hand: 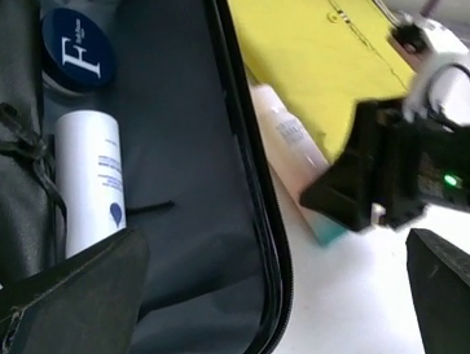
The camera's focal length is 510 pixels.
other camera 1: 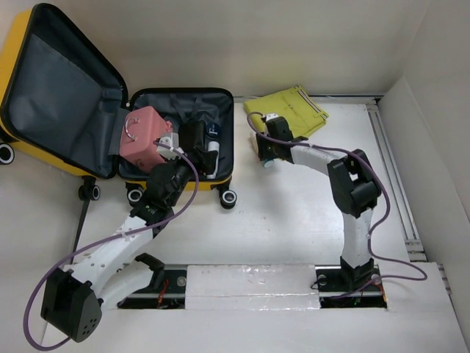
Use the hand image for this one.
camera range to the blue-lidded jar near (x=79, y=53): 39.8 cm
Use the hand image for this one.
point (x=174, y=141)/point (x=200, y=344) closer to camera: point (x=200, y=344)
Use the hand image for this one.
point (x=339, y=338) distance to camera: 41.2 cm
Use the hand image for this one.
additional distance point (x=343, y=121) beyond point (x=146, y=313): 19.4 cm
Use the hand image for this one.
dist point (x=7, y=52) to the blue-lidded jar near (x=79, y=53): 6.3 cm
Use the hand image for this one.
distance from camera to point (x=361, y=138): 35.3 cm
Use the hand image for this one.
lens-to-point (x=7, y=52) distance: 34.5 cm
